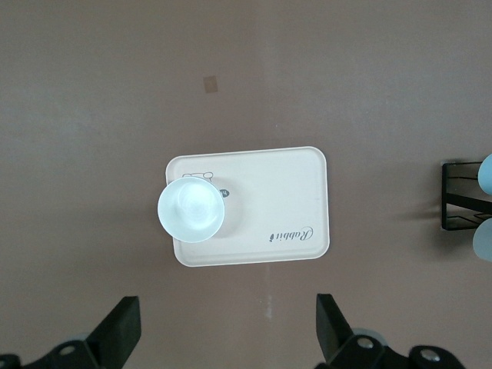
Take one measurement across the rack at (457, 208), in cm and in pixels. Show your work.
Physical size ≈ 13.3 cm
Opposite edges: (465, 161), (465, 229)
Size in pixels = 229 - 161 = 68 px
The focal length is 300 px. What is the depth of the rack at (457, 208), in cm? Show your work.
Distance = focal length · physical size / size in pixels = 300 · 13.3 / 68 = 58.7 cm
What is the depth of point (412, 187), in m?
0.575
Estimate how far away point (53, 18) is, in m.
0.544
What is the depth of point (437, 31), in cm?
53.5
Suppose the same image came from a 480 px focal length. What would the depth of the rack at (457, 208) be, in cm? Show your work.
Distance = focal length · physical size / size in pixels = 480 · 13.3 / 68 = 93.9 cm
